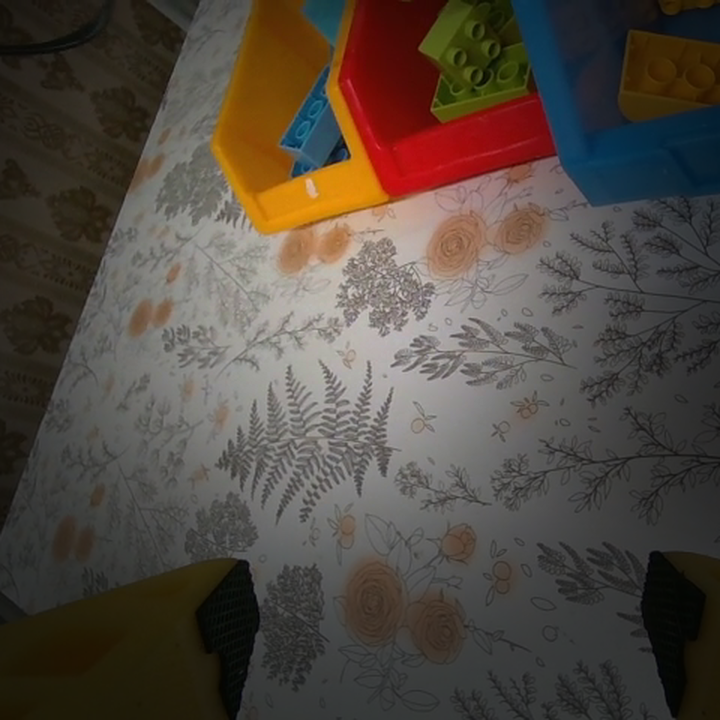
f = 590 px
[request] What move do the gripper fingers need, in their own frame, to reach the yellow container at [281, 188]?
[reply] About 10.3 cm to the left, 1.2 cm up and 32.0 cm forward.
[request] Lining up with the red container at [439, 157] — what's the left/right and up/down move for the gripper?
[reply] 0.1 cm to the left and 3.7 cm up to line up with the red container at [439, 157].
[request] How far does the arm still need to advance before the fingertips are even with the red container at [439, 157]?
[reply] Still 25.5 cm.
